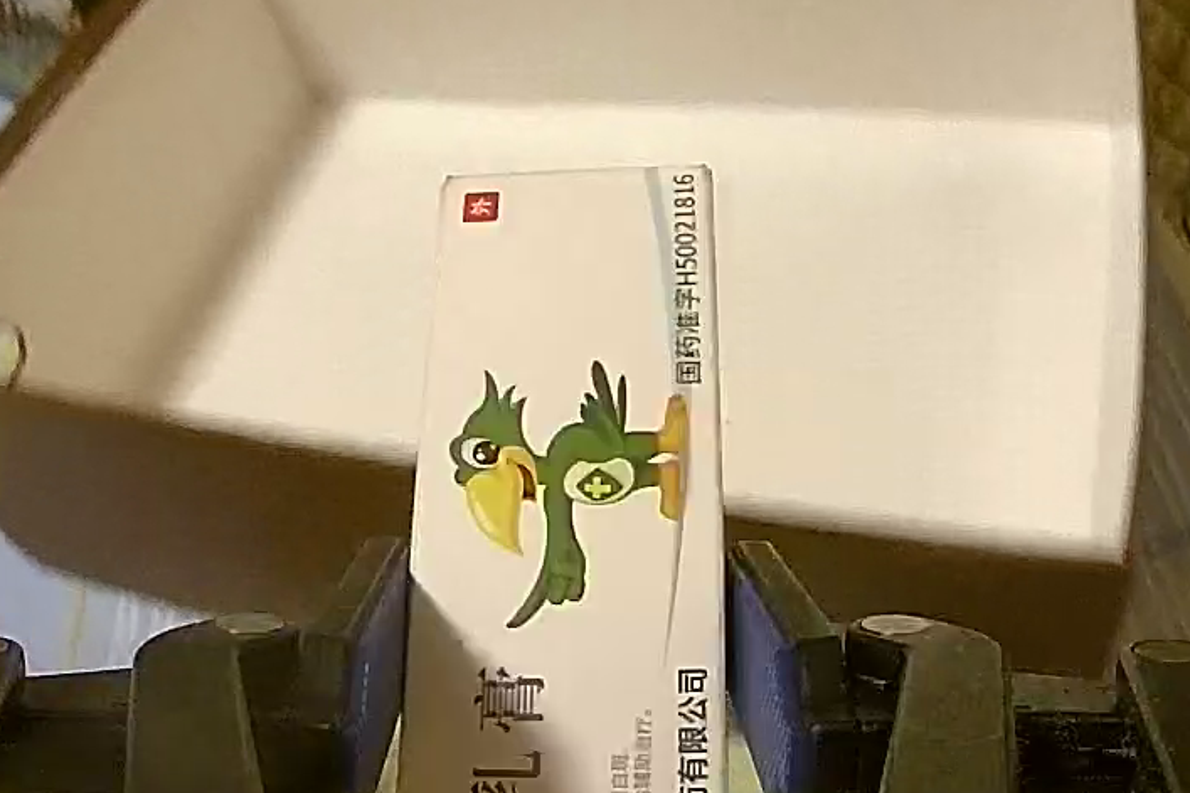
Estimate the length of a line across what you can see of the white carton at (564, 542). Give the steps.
Real size: about 3.2 cm
Opposite edges: (411, 542), (721, 542)
Size in pixels = 721 - 411 = 310 px
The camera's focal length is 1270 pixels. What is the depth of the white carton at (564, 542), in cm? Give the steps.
Depth = focal length * real size / size in pixels = 1270 * 3.2 / 310 = 13.1 cm
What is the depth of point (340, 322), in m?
0.45
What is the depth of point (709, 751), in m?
0.12
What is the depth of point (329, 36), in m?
0.51
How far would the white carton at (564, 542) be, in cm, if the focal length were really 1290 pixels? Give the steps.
Depth = focal length * real size / size in pixels = 1290 * 3.2 / 310 = 13.3 cm
